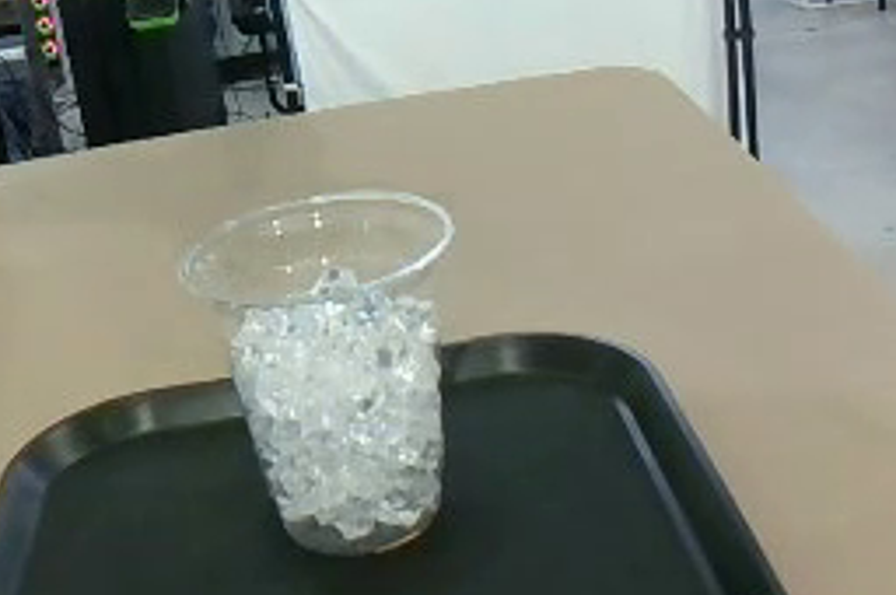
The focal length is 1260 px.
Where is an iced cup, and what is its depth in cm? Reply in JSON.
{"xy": [351, 362], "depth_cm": 39.4}
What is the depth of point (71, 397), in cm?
58.6
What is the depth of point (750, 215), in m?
0.645
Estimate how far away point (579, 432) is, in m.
0.481
